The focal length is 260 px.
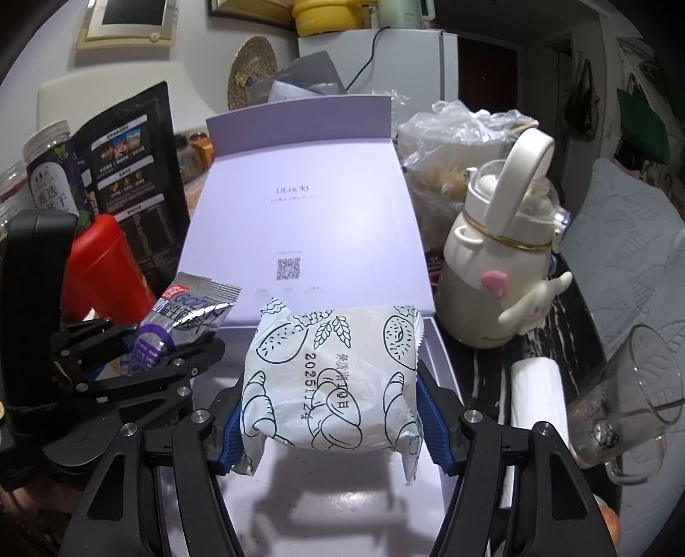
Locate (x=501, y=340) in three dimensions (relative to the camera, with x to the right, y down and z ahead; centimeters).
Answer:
(15.0, 4.4, 20.5)

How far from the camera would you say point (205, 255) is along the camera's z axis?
0.723ft

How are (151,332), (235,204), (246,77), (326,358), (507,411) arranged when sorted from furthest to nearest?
1. (246,77)
2. (235,204)
3. (507,411)
4. (151,332)
5. (326,358)

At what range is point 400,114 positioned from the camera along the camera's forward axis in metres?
0.464

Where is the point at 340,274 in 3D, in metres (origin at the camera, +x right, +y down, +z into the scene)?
(0.002, -0.014, 0.205)

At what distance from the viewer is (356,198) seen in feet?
0.770

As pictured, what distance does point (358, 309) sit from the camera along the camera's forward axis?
0.109 metres

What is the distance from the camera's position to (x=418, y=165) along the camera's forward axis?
0.247 meters

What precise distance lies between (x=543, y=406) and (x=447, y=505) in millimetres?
108

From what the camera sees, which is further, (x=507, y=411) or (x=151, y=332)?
(x=507, y=411)

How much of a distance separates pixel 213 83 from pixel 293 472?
765 mm

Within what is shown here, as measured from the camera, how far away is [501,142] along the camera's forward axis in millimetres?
215

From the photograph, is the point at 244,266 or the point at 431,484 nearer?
the point at 431,484

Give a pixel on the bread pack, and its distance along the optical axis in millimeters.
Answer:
[332,377], 88 millimeters

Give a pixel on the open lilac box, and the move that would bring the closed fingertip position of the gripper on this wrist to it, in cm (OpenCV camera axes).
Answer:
[343,506], offset (0.3, 10.9, 0.8)

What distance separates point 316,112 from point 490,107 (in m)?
3.520

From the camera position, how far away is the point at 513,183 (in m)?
0.123

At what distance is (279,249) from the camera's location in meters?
0.217

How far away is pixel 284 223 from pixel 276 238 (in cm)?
1.6
